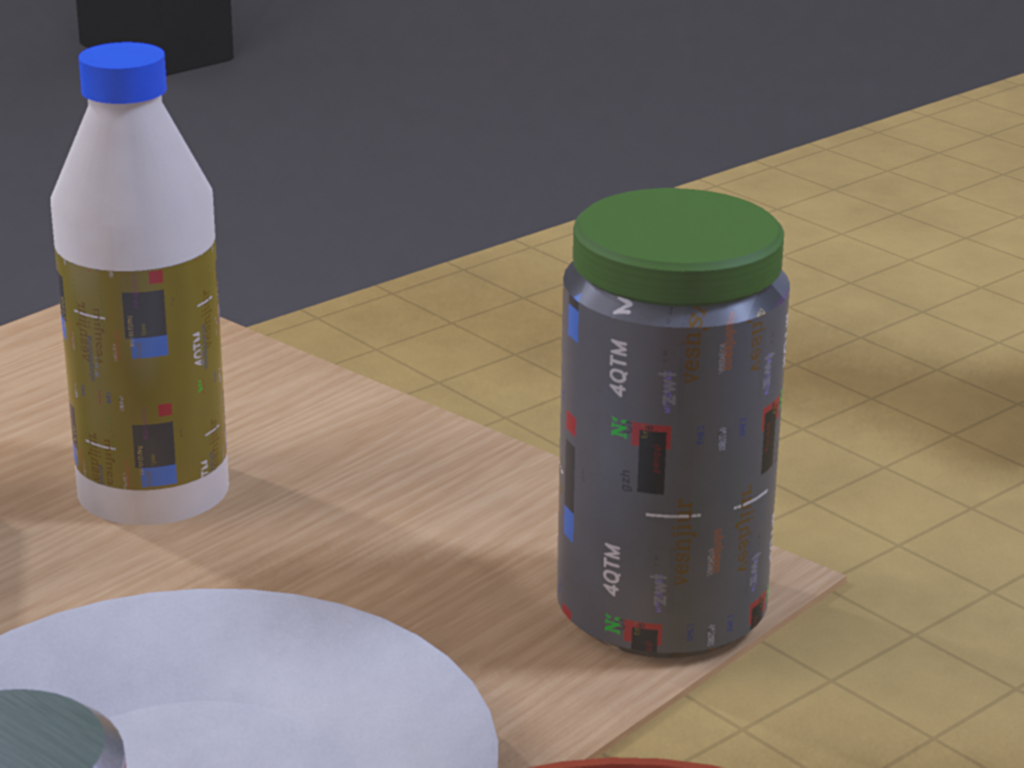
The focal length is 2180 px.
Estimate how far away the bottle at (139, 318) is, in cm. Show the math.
Physical size ≈ 18.1 cm
Edges: (122, 43), (152, 524)
Apparent size = √((152 - 122)² + (524 - 43)²) = 482 px
Distance = focal length · physical size / apparent size = 2180 · 18.1 / 482 = 81.9 cm
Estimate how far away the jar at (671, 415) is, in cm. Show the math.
Physical size ≈ 15.9 cm
Edges: (662, 657), (680, 188)
Apparent size = √((680 - 662)² + (657 - 188)²) = 469 px
Distance = focal length · physical size / apparent size = 2180 · 15.9 / 469 = 73.9 cm
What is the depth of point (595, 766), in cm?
58.5
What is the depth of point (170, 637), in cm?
72.8
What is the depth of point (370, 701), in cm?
70.2
